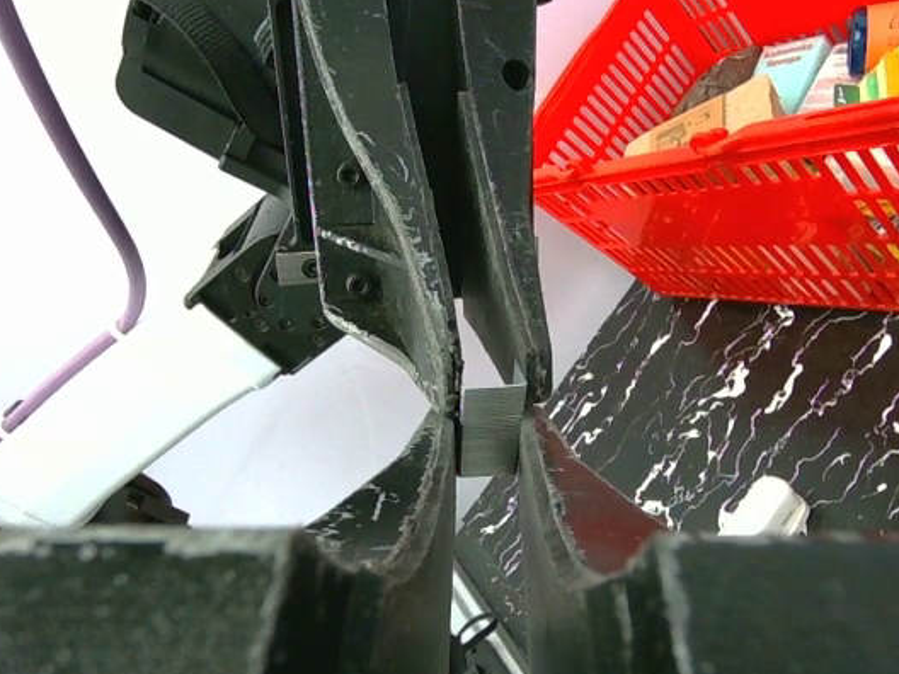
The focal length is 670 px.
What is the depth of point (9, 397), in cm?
62.4
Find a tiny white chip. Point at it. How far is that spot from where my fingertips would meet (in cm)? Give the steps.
Where the fingertips would meet: pixel (490, 426), depth ≈ 14.9 cm
Tiny white chip: pixel (770, 511), depth ≈ 47.6 cm
Forward = object depth - fingertip depth = 47.6 - 14.9 = 32.7 cm
Right of the fingertips ≈ 19.7 cm
Down from the fingertips ≈ 10.4 cm
Straight-line distance = √(forward² + right² + down²) = √(32.7² + 19.7² + 10.4²) = 39.6 cm
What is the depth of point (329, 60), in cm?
15.0
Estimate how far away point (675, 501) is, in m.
0.596
